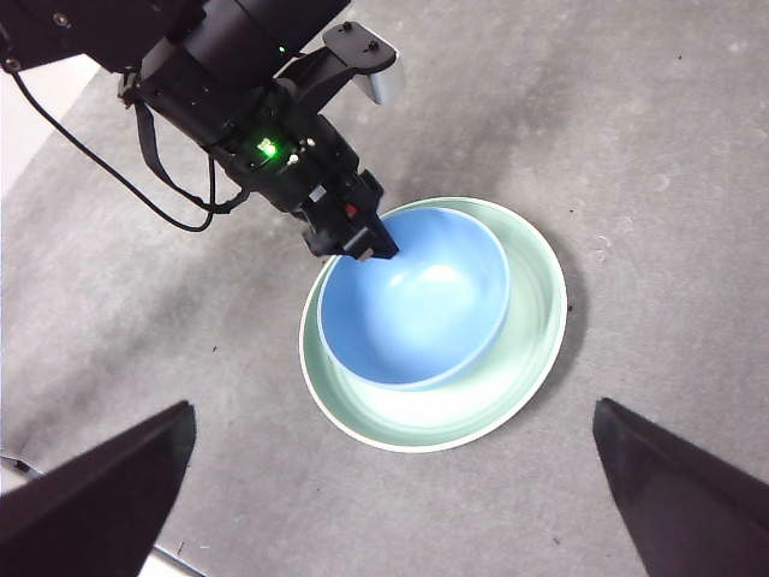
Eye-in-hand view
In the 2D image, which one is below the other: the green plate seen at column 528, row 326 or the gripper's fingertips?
The gripper's fingertips appear below the green plate seen at column 528, row 326 in the 2D image.
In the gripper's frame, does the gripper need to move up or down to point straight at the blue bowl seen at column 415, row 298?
In the gripper frame, pointing straight at the blue bowl seen at column 415, row 298 requires the gripper to move down.
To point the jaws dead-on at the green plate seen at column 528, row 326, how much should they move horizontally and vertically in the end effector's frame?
Aligning the claw with the green plate seen at column 528, row 326 in the gripper frame takes 0.093m right and 0.090m down.
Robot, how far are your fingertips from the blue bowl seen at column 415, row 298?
Straight-line range from the fingertips to the blue bowl seen at column 415, row 298: 0.296m.
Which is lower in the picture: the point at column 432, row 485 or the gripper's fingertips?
The point at column 432, row 485 is lower in the picture.
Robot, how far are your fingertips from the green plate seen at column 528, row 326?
Straight-line range from the fingertips to the green plate seen at column 528, row 326: 0.270m.
